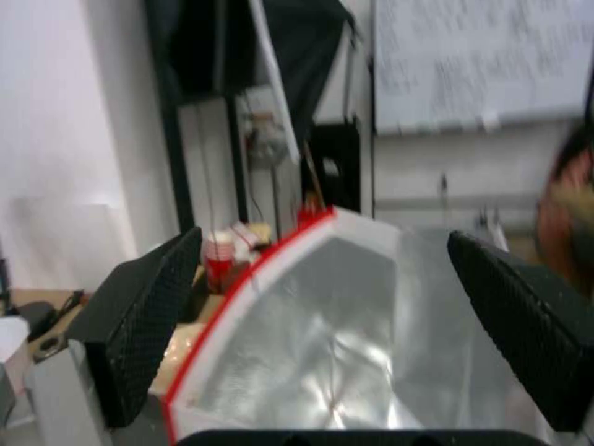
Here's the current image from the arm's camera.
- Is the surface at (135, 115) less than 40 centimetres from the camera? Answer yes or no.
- no
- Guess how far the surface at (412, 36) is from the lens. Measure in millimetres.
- Its depth is about 2050 millimetres.
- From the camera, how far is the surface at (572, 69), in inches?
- It's 78.5 inches away.
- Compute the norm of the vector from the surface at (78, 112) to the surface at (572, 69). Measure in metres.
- I get 2.763 metres.
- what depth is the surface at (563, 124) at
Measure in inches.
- About 90.5 inches.
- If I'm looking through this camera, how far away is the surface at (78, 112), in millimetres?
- 723 millimetres from the camera.
